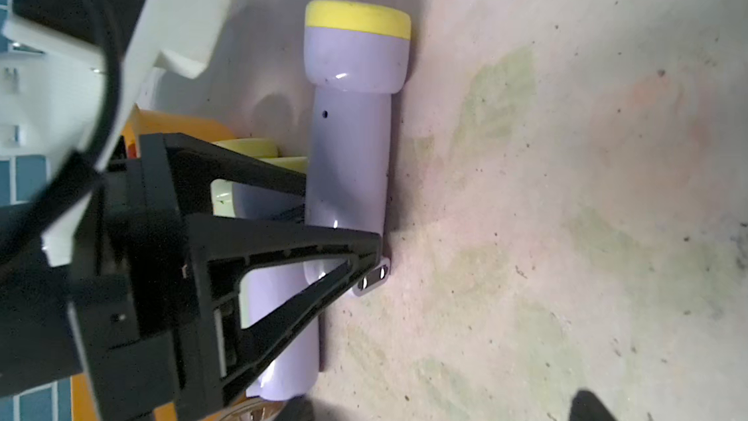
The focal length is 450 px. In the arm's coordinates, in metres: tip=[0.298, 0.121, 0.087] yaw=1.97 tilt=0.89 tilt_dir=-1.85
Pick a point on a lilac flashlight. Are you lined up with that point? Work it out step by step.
Lilac flashlight: at (348, 130)
Spot straight below the gripper: (594, 324)
Offset right in the picture ≈ -0.095 m
Offset up in the picture ≈ 0.065 m
Picture right, in the arm's axes = (cos(yaw), sin(yaw)) = (cos(1.97), sin(1.97)) = (-0.389, 0.921)
Picture up, in the arm's axes = (-sin(yaw), cos(yaw)) = (-0.921, -0.389)
Move = offset right * picture right + offset up * picture up = -0.095 * (-0.389, 0.921) + 0.065 * (-0.921, -0.389) = (-0.023, -0.113) m
Goal = tip + move = (0.298, 0.121) + (-0.023, -0.113) = (0.275, 0.008) m
Distance to move = sqrt((-0.023)^2 + (-0.113)^2) = 0.115 m
Lined up (within 0.02 m)? 0.115 >= 0.02, so no
